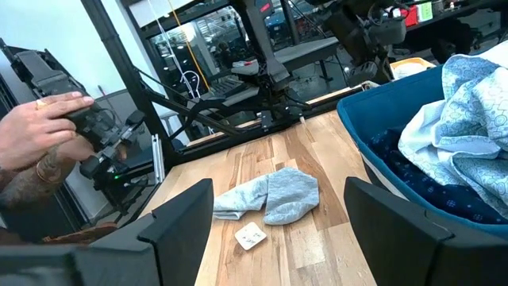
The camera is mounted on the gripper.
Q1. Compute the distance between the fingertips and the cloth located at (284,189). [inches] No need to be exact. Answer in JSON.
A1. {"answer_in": 12}

